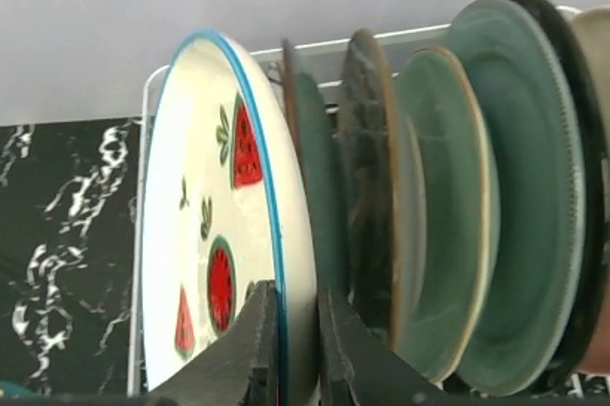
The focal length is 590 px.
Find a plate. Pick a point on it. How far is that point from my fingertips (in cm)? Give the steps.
Where the fingertips would meet: at (299, 299), depth ≈ 14.9 cm
Plate: at (503, 52), depth ≈ 29.5 cm
Ahead = object depth - fingertip depth = 29.5 - 14.9 = 14.6 cm
Right of the fingertips ≈ 10.2 cm
Down from the fingertips ≈ -10.6 cm
Straight-line distance = sqrt(ahead^2 + right^2 + down^2) = sqrt(14.6^2 + 10.2^2 + (-10.6)^2) = 20.7 cm
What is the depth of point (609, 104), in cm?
29.1
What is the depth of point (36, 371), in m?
0.46
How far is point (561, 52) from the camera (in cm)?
24.6
